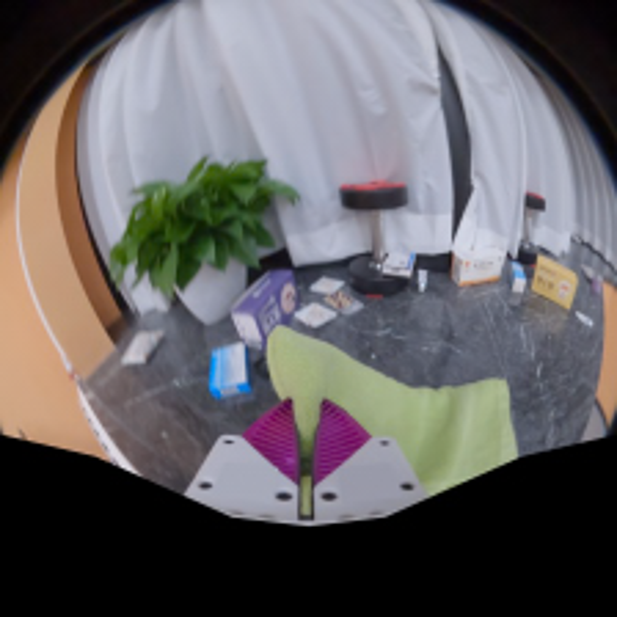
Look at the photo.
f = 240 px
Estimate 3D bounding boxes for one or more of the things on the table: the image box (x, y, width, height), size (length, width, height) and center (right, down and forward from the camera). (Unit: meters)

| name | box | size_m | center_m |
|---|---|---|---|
| blue box | [209, 342, 44, 57] | [0.104, 0.079, 0.025] | [-0.144, 0.120, 0.431] |

